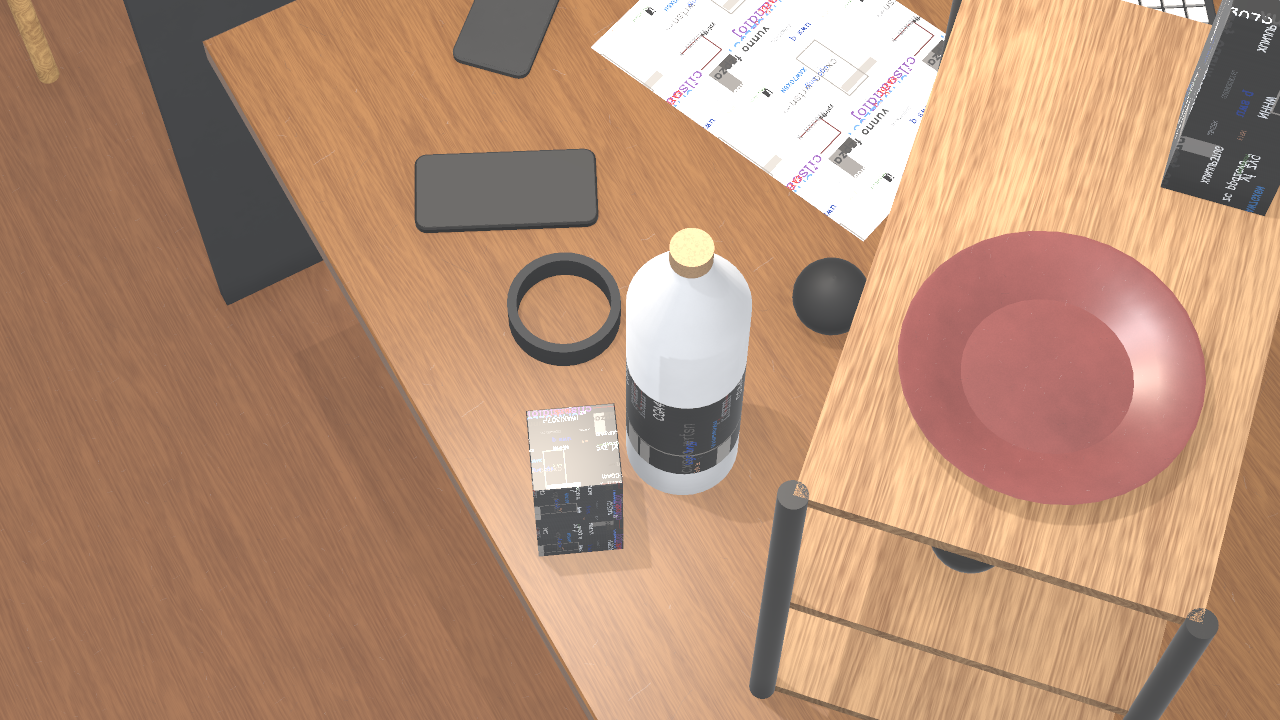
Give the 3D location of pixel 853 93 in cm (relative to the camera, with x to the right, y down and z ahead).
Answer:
(18.2, -22.7, 194.1)

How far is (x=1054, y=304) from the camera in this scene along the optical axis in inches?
56.61

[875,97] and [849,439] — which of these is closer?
[849,439]

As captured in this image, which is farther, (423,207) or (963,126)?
(423,207)

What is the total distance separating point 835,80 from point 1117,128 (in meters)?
0.476

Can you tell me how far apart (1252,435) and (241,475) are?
136.0cm

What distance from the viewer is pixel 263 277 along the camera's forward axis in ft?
9.338

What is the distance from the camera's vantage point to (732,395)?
1.648 metres

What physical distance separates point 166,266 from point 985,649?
1.625 metres

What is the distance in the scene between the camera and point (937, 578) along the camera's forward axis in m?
1.543

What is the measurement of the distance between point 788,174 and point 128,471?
1.165m

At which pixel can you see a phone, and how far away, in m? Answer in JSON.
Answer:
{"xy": [506, 190], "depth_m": 1.886}

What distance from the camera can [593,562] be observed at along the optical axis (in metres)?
1.745

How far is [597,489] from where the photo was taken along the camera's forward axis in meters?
1.644

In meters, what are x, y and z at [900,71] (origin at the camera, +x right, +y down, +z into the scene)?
(0.223, -0.247, 1.951)

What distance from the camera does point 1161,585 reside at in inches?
53.40

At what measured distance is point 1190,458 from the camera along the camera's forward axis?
54.89 inches

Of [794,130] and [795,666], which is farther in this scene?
[794,130]
